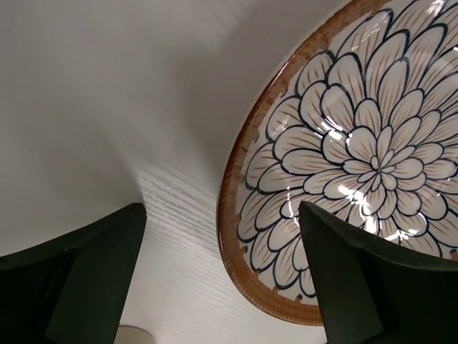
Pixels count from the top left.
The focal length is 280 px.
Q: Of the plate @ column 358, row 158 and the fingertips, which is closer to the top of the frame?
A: the plate @ column 358, row 158
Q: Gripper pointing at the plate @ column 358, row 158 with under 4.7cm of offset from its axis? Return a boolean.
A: false
